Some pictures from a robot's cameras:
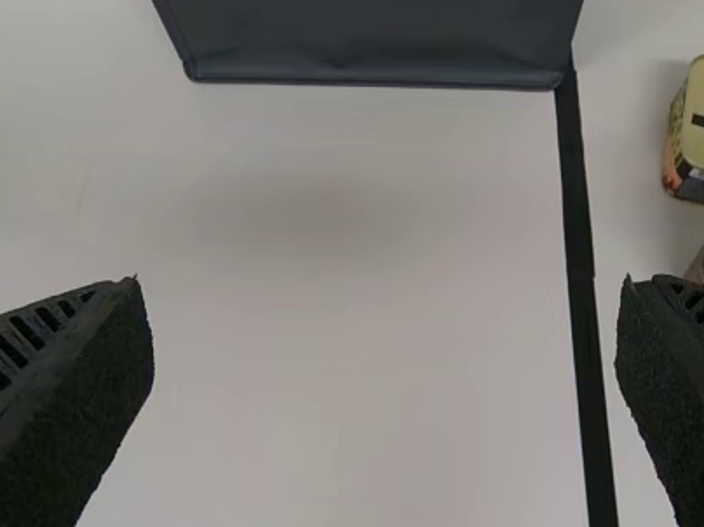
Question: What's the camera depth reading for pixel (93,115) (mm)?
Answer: 556 millimeters

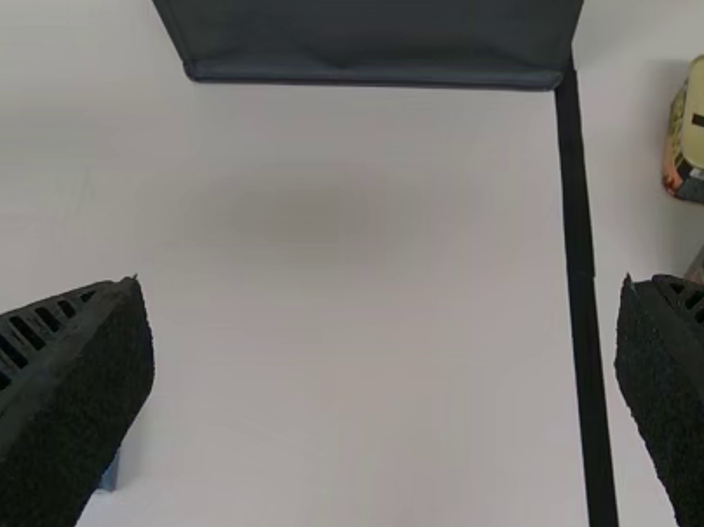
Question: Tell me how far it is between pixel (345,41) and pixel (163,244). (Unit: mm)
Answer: 199 millimeters

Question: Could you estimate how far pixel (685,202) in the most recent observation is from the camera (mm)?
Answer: 476 millimeters

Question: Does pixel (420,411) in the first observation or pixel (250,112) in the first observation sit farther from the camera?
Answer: Pixel (250,112) in the first observation

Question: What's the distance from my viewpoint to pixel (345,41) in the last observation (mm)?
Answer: 509 millimeters

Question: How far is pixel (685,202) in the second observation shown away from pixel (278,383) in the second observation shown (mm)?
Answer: 317 millimeters

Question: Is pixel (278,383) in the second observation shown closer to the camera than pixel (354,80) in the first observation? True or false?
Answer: True

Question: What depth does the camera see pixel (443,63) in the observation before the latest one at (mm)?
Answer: 519 millimeters

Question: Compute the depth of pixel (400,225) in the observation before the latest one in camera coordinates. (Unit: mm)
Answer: 491 millimeters

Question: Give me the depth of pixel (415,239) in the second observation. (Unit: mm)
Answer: 485 millimeters

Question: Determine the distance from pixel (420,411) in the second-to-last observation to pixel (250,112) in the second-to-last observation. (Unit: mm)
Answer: 268 millimeters

